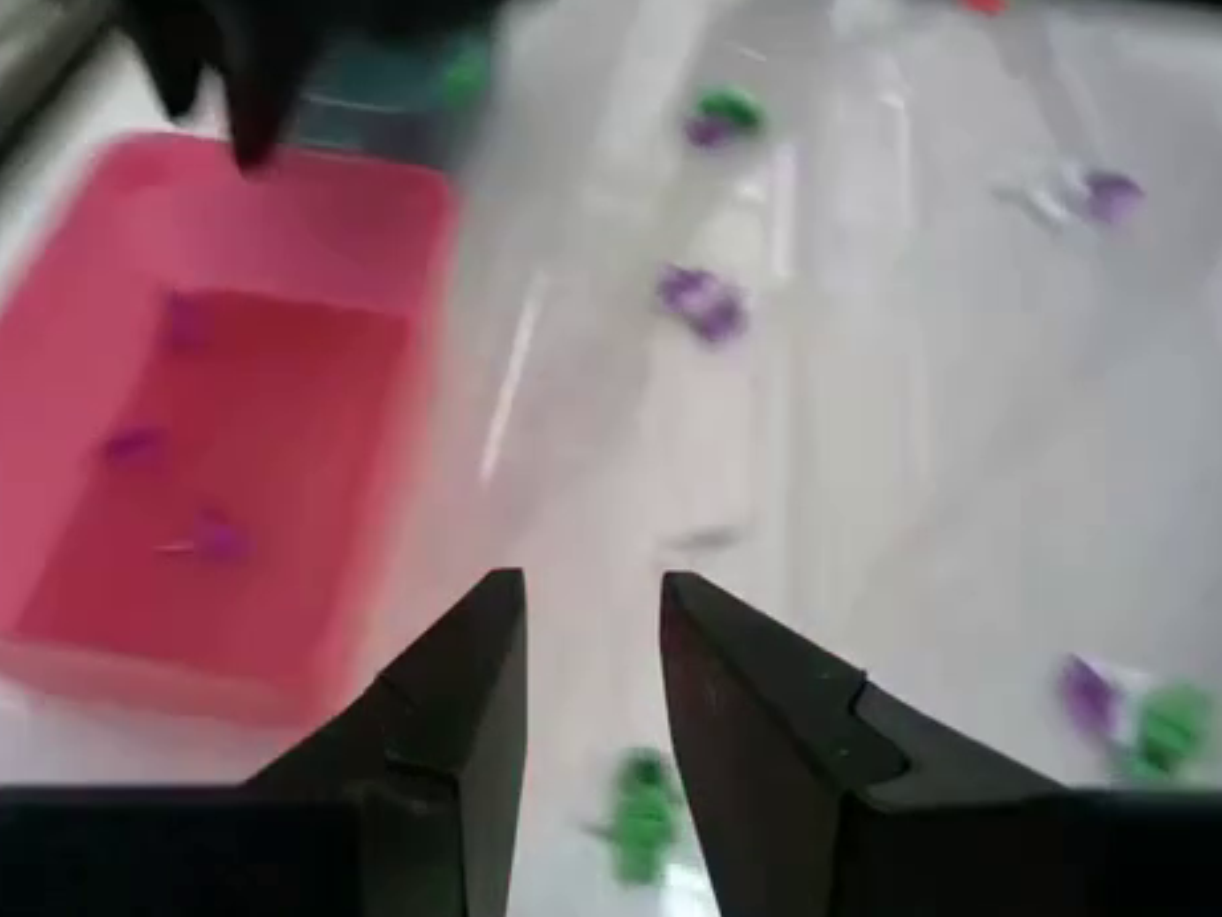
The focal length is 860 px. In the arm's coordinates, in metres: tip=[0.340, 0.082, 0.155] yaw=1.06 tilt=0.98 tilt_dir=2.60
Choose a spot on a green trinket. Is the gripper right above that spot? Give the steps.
Green trinket: pixel (642, 820)
Spot straight below the gripper: (532, 862)
Offset right in the picture ≈ 0.030 m
Offset up in the picture ≈ 0.010 m
Picture right, in the arm's axes = (cos(yaw), sin(yaw)) = (cos(1.06), sin(1.06)) = (0.489, 0.872)
Picture up, in the arm's axes = (-sin(yaw), cos(yaw)) = (-0.872, 0.489)
Move = offset right × picture right + offset up × picture up = 0.030 × (0.489, 0.872) + 0.010 × (-0.872, 0.489) = (0.006, 0.031) m
Target = tip + move = (0.340, 0.082) + (0.006, 0.031) = (0.346, 0.113) m
Length of the move = √(0.006² + 0.031²) = 0.032 m
Lined up (within 0.02 m)? 0.032 ≥ 0.02, so no
